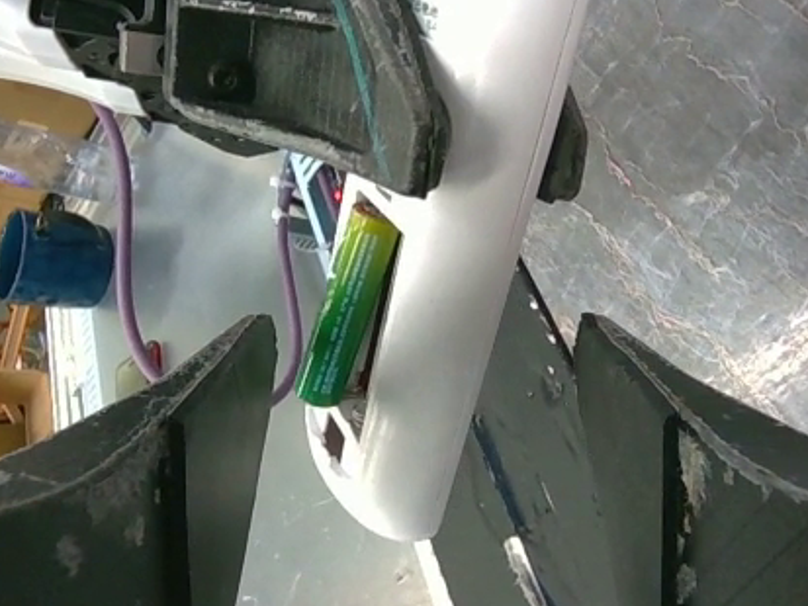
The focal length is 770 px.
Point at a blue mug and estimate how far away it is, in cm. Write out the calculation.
Pixel: (55, 259)
Endpoints: (52, 306), (56, 212)
Size in the image = √((56 - 52)² + (306 - 212)²) = 94 px
Actual size ≈ 8.8 cm
Depth = focal length × actual size / size in the image = 770 × 8.8 / 94 = 72.1 cm
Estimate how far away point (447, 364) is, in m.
0.136
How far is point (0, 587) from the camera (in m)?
0.054
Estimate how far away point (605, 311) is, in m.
0.331
